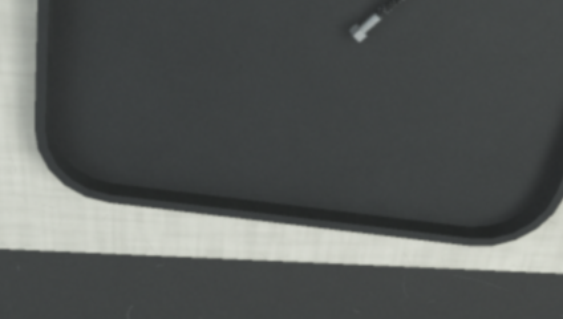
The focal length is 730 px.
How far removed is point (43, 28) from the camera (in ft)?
1.124

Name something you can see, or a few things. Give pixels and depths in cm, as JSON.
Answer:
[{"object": "bolt", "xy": [375, 19], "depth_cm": 35.7}]

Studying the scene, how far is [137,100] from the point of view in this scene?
1.242 ft

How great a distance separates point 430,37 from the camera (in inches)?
14.61

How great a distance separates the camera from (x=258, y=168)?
0.405m

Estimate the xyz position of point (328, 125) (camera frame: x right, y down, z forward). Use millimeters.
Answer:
(25, -18, 394)

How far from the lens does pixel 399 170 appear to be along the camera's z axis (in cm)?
41.1

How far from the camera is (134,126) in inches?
15.22

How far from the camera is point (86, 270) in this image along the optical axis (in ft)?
1.445

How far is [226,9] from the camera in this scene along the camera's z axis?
0.356 m
